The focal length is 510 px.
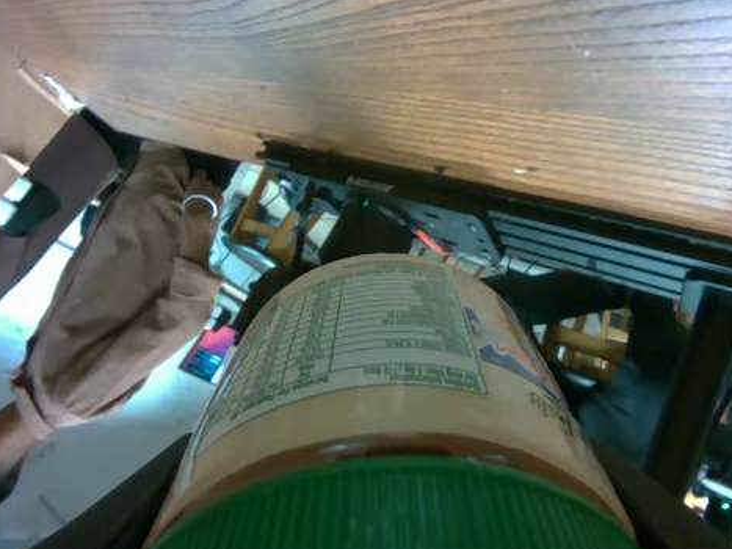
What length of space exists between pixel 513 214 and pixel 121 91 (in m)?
0.500

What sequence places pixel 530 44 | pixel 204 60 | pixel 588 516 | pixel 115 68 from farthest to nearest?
pixel 115 68 > pixel 204 60 > pixel 530 44 > pixel 588 516

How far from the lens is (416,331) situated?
84 mm

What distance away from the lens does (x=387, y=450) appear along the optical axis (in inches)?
2.55

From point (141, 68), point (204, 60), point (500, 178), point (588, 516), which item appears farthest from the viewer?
point (141, 68)

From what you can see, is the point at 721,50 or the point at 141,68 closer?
the point at 721,50

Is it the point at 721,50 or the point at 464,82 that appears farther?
the point at 464,82

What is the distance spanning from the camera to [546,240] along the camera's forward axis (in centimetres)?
33.0

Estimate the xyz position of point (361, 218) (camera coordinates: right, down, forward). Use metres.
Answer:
(-0.003, -0.043, 0.396)

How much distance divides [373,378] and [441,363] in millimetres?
11

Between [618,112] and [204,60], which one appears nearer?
[618,112]

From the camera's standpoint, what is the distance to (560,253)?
332 millimetres

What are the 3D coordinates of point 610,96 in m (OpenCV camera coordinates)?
(0.110, -0.080, 0.219)

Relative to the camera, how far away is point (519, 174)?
0.316 m

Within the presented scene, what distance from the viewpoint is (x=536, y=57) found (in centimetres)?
22.3

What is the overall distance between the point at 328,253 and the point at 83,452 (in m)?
3.658

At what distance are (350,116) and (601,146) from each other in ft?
0.596

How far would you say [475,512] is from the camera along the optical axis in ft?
0.188

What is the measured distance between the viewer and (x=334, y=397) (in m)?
0.073

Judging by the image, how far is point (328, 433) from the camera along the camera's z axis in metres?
0.068

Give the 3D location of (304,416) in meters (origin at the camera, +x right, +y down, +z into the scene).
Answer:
(-0.008, 0.020, 0.072)

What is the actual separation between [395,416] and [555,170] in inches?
10.25
